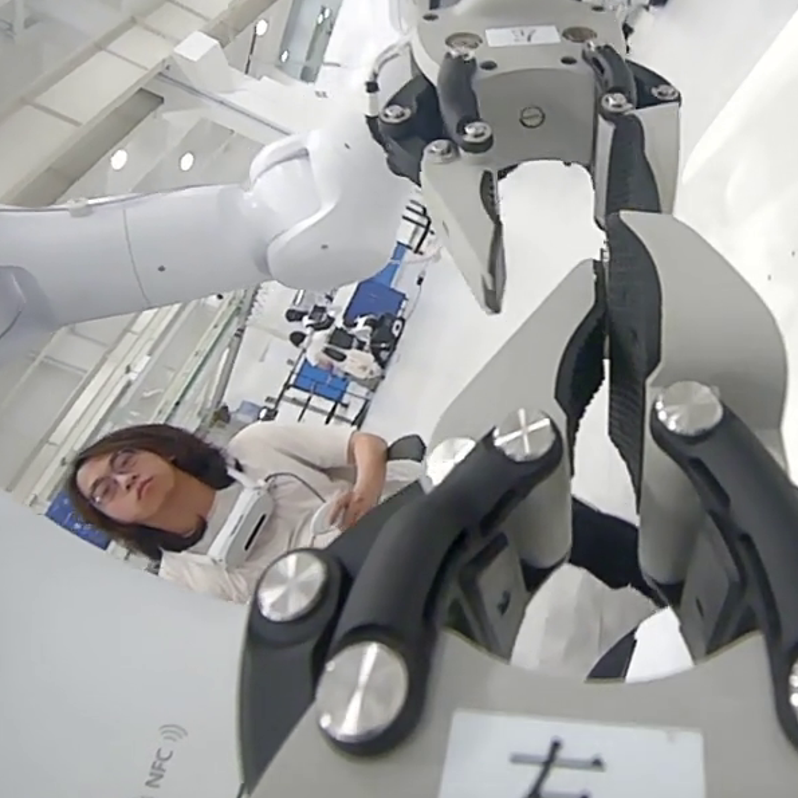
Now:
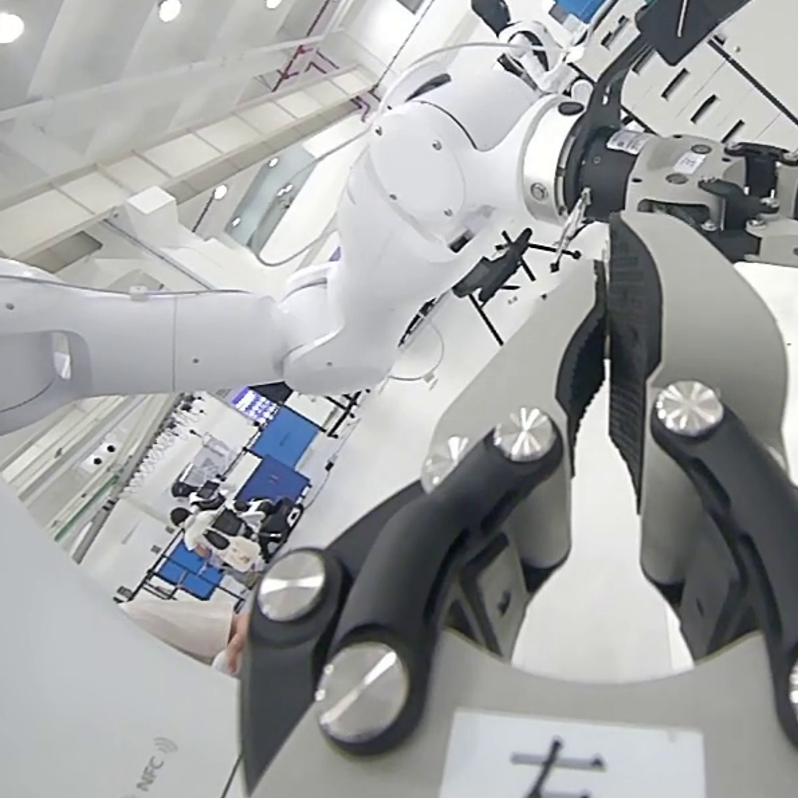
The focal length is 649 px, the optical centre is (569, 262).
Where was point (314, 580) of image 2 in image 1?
on the gripper
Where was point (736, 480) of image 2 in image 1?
on the gripper
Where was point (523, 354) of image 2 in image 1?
moved
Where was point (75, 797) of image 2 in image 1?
[79, 792]
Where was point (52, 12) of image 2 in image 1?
out of view
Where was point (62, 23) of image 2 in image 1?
out of view
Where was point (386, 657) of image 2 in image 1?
on the gripper
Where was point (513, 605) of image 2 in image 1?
on the gripper
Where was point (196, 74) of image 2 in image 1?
out of view
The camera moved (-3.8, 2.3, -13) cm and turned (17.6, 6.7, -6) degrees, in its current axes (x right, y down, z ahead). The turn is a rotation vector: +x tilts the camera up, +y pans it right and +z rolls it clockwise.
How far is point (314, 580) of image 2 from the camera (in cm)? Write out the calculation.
Match in image 1: it moves with the camera, so can't triangulate
Estimated depth ≈ 7.1 cm
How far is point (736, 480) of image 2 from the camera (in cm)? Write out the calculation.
Match in image 1: it moves with the camera, so can't triangulate
Estimated depth ≈ 7.8 cm
